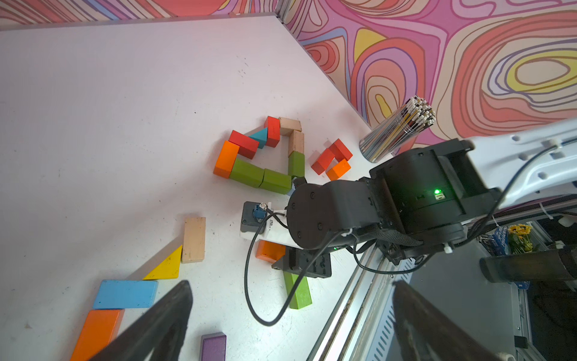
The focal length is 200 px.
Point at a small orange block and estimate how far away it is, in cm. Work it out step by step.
Location: (341, 168)
Edge pixels: (328, 177), (348, 163)
Size in pixels = √((348 - 328)² + (177 - 163)²) = 24 px
Actual size ≈ 6.4 cm
Depth = focal length · actual size / size in pixels = 200 · 6.4 / 24 = 53.3 cm
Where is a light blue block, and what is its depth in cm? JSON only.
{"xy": [119, 295], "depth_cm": 24.3}
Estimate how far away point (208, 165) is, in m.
0.389
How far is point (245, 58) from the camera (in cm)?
56.6
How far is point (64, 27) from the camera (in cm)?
37.6
